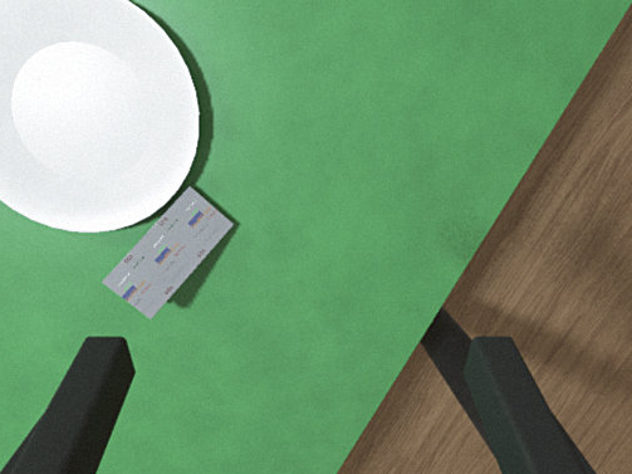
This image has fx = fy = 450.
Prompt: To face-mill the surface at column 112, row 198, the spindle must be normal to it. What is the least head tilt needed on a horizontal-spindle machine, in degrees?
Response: 69

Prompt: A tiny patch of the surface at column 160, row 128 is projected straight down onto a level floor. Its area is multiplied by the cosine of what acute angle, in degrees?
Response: 19

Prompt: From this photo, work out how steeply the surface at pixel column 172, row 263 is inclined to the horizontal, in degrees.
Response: 19

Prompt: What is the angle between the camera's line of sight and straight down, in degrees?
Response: 16

